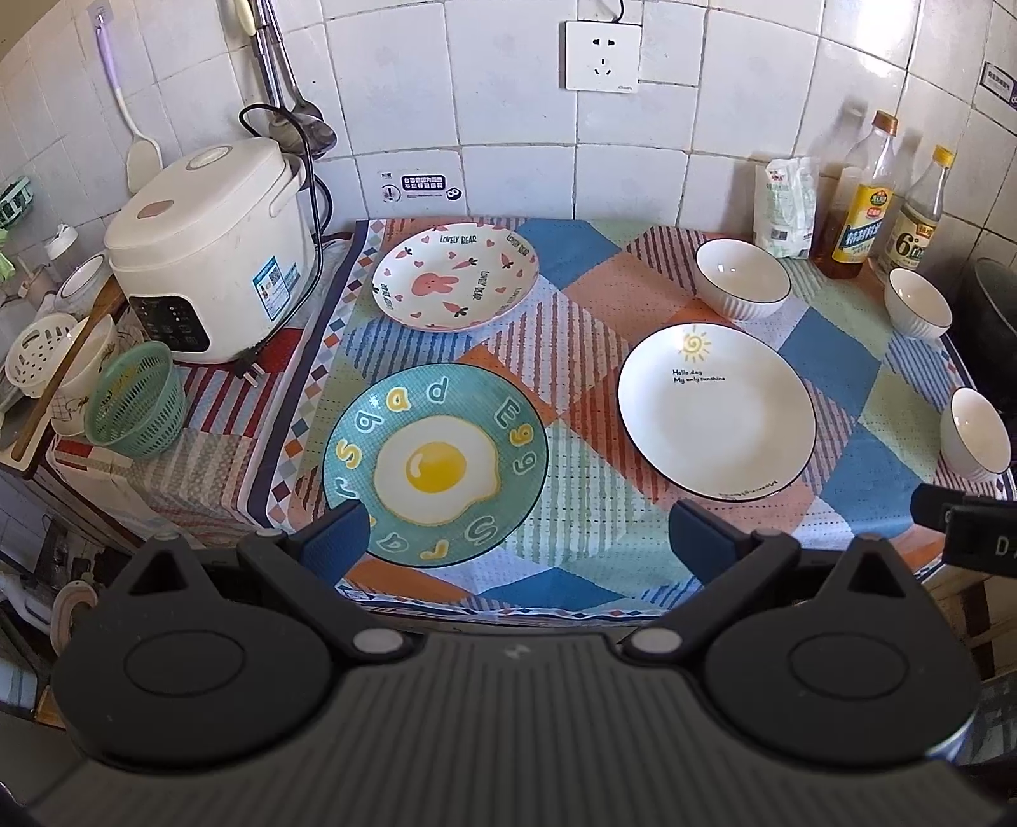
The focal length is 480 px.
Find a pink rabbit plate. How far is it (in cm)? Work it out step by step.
Position in the image: (455, 277)
Endpoints: (371, 292), (538, 264)
Apparent span = √((538 - 371)² + (292 - 264)²) = 169 px
Physical span ≈ 20.0 cm
Distance from the camera = focal length · physical span / apparent span = 480 · 20.0 / 169 = 56.8 cm
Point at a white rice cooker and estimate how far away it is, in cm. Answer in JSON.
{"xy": [213, 245], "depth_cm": 39.7}
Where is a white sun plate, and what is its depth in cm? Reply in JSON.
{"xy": [717, 410], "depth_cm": 44.1}
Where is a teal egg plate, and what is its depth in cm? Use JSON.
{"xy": [436, 471], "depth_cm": 41.8}
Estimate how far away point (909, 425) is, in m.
0.416
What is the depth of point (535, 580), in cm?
43.2
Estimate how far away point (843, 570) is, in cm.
6.9
